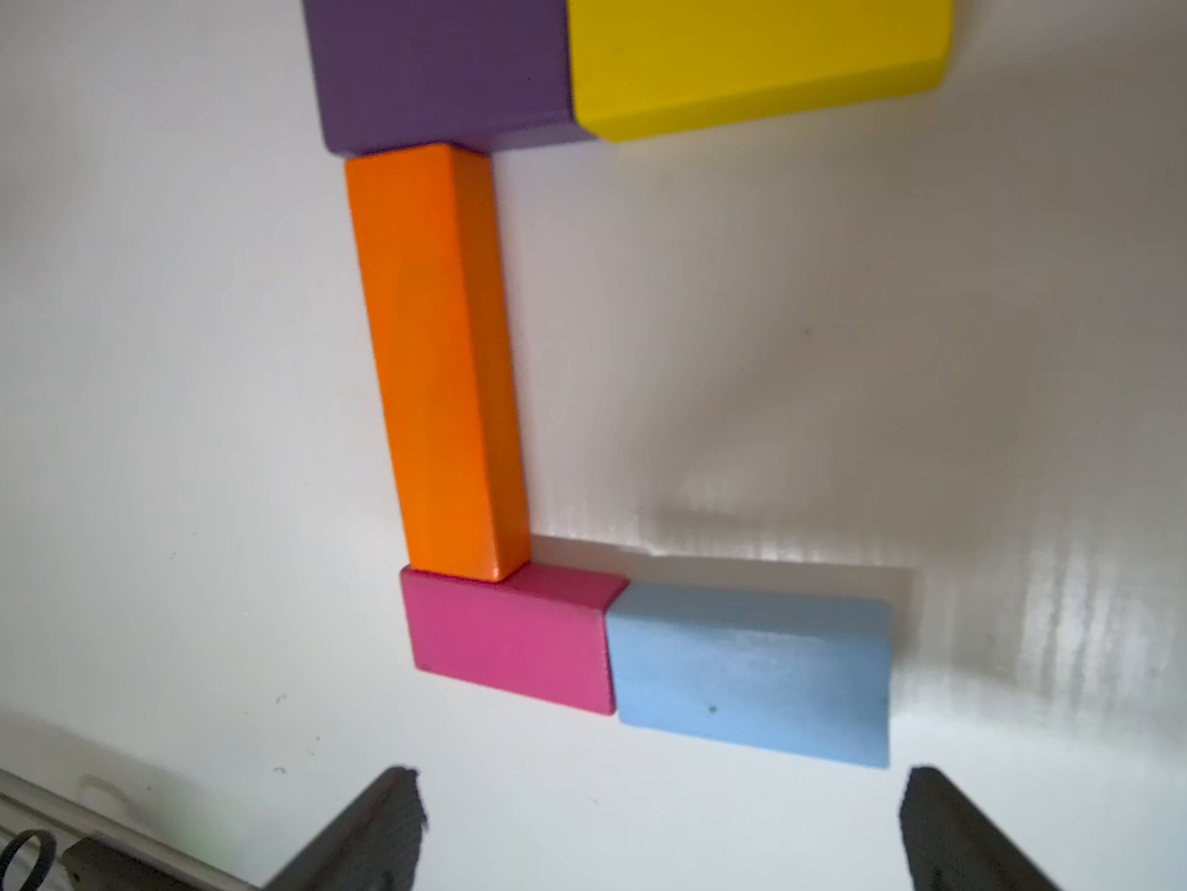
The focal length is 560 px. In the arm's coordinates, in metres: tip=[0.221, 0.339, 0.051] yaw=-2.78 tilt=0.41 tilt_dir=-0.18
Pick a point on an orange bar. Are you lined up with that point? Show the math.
Orange bar: pixel (440, 362)
Going straight down, the gripper lands at: (705, 700)
Gap right in the image ~ -0.062 m
Gap up in the image ~ 0.067 m
Image right, in the arm's axes = (cos(yaw), sin(yaw)) = (cos(-2.78), sin(-2.78)) = (-0.935, -0.354)
Image up, in the arm's axes = (-sin(yaw), cos(yaw)) = (0.354, -0.935)
Move = gap right * image right + gap up * image up = -0.062 * (-0.935, -0.354) + 0.067 * (0.354, -0.935) = (0.082, -0.041) m
New position = tip + move = (0.221, 0.339) + (0.082, -0.041) = (0.303, 0.298) m
Distance to move = sqrt(0.082**2 + (-0.041)**2) = 0.092 m
Lined up (within 0.02 m)? 0.092 >= 0.02, so no
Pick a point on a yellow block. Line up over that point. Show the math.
Yellow block: pixel (755, 61)
Going straight down, the gripper lands at: (705, 700)
Gap right in the image ~ 0.006 m
Gap up in the image ~ 0.113 m
Image right, in the arm's axes = (cos(yaw), sin(yaw)) = (cos(-2.78), sin(-2.78)) = (-0.935, -0.354)
Image up, in the arm's axes = (-sin(yaw), cos(yaw)) = (0.354, -0.935)
Move = gap right * image right + gap up * image up = 0.006 * (-0.935, -0.354) + 0.113 * (0.354, -0.935) = (0.034, -0.108) m
New position = tip + move = (0.221, 0.339) + (0.034, -0.108) = (0.255, 0.231) m
Distance to move = sqrt(0.034**2 + (-0.108)**2) = 0.113 m
Already lined up (within 0.02 m)? 0.113 >= 0.02, so no
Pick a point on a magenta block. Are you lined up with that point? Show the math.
Magenta block: pixel (510, 642)
Going straight down, the gripper lands at: (705, 700)
Gap right in the image ~ -0.050 m
Gap up in the image ~ 0.004 m
Image right, in the arm's axes = (cos(yaw), sin(yaw)) = (cos(-2.78), sin(-2.78)) = (-0.935, -0.354)
Image up, in the arm's axes = (-sin(yaw), cos(yaw)) = (0.354, -0.935)
Move = gap right * image right + gap up * image up = -0.050 * (-0.935, -0.354) + 0.004 * (0.354, -0.935) = (0.048, 0.014) m
New position = tip + move = (0.221, 0.339) + (0.048, 0.014) = (0.269, 0.353) m
Distance to move = sqrt(0.048**2 + 0.014**2) = 0.050 m
Lined up (within 0.02 m)? 0.050 >= 0.02, so no
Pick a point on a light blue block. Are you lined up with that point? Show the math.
Light blue block: pixel (751, 673)
Going straight down, the gripper lands at: (705, 700)
Gap right in the image ~ 0.010 m
Gap up in the image ~ 0.009 m
Image right, in the arm's axes = (cos(yaw), sin(yaw)) = (cos(-2.78), sin(-2.78)) = (-0.935, -0.354)
Image up, in the arm's axes = (-sin(yaw), cos(yaw)) = (0.354, -0.935)
Move = gap right * image right + gap up * image up = 0.010 * (-0.935, -0.354) + 0.009 * (0.354, -0.935) = (-0.006, -0.012) m
New position = tip + move = (0.221, 0.339) + (-0.006, -0.012) = (0.215, 0.327) m
Distance to move = sqrt((-0.006)**2 + (-0.012)**2) = 0.013 m
Lined up (within 0.02 m)? 0.013 < 0.02, so yes
